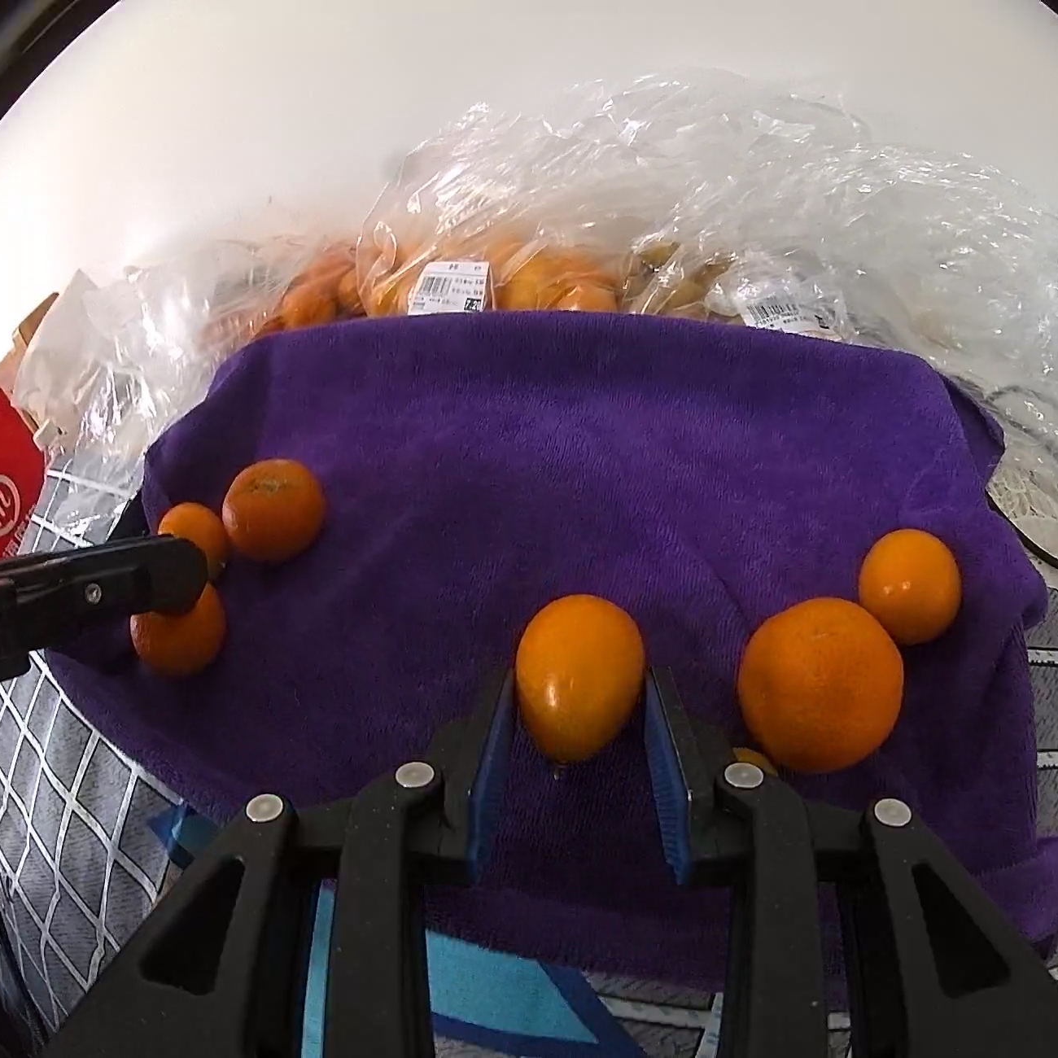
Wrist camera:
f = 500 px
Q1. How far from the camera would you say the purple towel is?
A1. Roughly 187 mm

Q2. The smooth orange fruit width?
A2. Roughly 30 mm

